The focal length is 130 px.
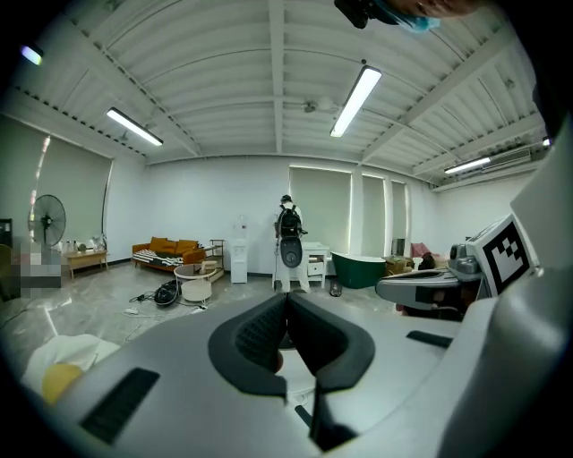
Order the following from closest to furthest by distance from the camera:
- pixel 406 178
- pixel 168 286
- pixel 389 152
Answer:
pixel 168 286, pixel 389 152, pixel 406 178

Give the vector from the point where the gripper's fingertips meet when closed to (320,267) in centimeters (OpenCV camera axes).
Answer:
(67.2, 75.1, 244.0)

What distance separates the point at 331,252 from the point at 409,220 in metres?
2.91

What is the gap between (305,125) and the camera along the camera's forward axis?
2162 millimetres

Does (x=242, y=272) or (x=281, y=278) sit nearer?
(x=281, y=278)

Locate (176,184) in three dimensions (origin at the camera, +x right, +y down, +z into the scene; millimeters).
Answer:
(-2862, -1085, 2909)

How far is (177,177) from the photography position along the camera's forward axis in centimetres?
291.3

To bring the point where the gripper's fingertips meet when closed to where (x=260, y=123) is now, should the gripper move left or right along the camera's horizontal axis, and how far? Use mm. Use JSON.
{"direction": "left", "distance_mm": 471}

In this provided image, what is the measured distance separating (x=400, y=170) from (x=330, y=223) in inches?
102.75

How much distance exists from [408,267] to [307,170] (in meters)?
3.15

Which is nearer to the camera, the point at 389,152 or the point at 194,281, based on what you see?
the point at 194,281

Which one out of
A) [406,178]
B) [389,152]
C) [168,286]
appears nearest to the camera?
[168,286]

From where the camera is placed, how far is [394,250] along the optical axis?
132.17 inches

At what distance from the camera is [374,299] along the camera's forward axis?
6.526 ft

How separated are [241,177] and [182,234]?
206.4 centimetres

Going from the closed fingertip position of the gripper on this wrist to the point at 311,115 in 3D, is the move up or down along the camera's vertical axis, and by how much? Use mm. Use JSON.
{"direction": "up", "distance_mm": 1919}

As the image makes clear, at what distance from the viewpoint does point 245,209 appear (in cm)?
302.5

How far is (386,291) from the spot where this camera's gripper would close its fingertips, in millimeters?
138

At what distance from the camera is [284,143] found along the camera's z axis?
278.9cm

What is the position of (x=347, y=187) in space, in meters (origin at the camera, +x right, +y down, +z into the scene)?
(1.604, -1.010, 3.287)

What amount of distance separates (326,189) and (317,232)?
3.599 feet

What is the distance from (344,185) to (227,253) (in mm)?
3331

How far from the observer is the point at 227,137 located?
2470 mm

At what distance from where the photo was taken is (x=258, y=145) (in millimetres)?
2818

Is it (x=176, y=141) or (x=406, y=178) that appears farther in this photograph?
(x=406, y=178)

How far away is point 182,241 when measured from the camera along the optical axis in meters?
2.80

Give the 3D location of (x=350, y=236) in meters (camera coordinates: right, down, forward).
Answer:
(1.636, 0.269, 3.260)
